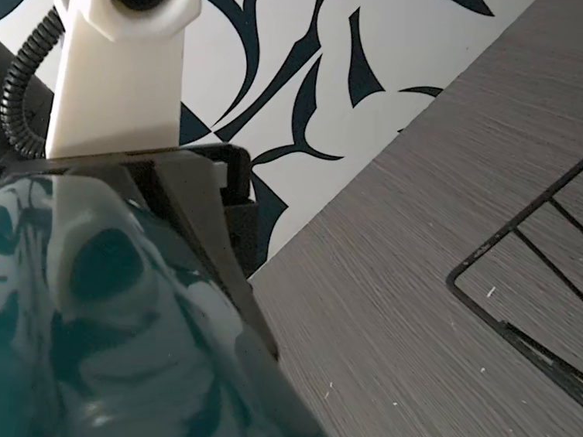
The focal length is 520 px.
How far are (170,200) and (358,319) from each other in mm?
444

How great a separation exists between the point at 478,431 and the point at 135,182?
38.2 cm

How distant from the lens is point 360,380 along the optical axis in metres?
0.54

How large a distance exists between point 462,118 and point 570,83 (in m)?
0.09

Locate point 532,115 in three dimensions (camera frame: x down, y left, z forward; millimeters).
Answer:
(-91, -210, 603)

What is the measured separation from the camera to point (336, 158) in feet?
2.47

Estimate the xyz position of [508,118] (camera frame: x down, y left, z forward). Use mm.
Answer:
(-92, -196, 618)

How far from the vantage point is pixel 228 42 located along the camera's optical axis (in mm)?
640

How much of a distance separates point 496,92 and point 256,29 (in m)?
0.26

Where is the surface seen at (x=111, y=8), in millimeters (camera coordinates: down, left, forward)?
(-57, 50, 142)

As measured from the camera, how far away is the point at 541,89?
616 mm

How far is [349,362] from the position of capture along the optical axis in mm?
555

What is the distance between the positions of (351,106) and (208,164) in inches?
22.66

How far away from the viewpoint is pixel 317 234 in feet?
2.25

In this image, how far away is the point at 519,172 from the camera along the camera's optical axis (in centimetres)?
57.4

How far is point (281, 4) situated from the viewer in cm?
64.6

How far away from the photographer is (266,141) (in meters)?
0.71
